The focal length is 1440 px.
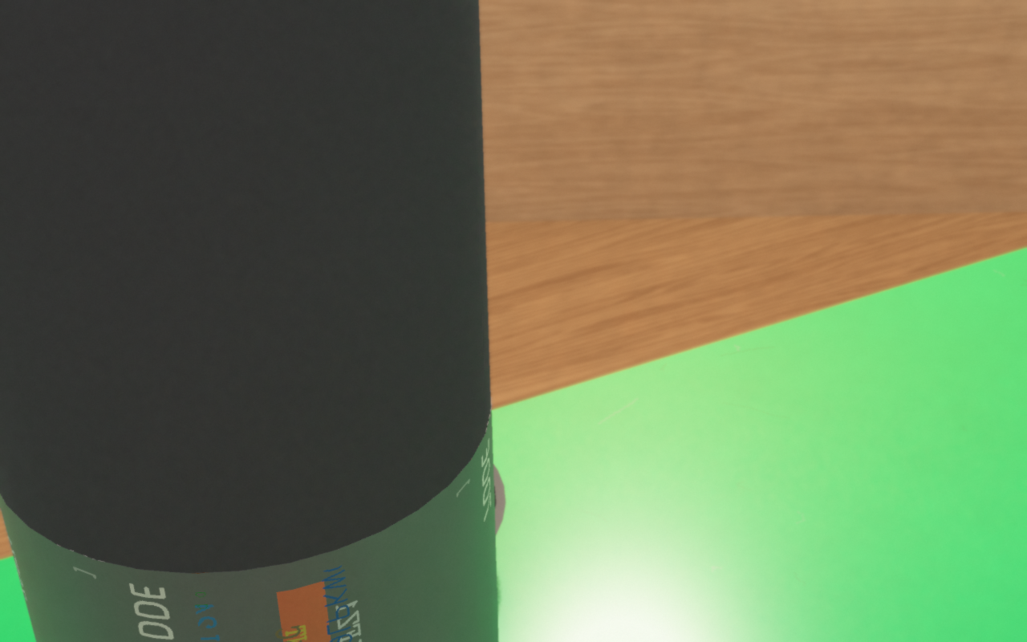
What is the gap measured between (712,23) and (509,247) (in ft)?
1.643

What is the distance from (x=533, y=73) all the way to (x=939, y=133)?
702 millimetres

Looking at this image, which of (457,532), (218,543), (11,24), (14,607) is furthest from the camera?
(14,607)

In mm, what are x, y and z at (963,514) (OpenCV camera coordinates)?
(146, 63, 466)

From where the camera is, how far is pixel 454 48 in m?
0.204

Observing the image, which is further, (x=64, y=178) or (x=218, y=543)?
(x=218, y=543)

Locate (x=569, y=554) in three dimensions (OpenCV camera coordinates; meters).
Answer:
(0.018, 0.073, 0.453)

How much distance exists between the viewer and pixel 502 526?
0.464 m

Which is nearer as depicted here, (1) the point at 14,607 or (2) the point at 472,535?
(2) the point at 472,535

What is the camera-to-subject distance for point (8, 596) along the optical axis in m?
0.441

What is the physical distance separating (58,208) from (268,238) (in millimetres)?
27

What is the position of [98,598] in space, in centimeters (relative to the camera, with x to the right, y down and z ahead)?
(-6.6, 4.4, 22.8)

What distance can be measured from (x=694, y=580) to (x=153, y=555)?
25.3 cm

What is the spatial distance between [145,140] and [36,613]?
104mm

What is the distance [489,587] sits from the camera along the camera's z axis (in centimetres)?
26.7

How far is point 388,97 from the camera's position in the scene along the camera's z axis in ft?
0.634

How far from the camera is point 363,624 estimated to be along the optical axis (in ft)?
0.770

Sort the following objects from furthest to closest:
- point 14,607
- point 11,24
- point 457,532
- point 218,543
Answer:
point 14,607 → point 457,532 → point 218,543 → point 11,24

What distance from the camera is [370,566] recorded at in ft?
0.753

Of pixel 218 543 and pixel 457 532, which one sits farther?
pixel 457 532

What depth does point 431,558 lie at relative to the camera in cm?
24.0

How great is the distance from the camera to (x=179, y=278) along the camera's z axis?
19.2 cm

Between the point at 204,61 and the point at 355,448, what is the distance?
6.5cm
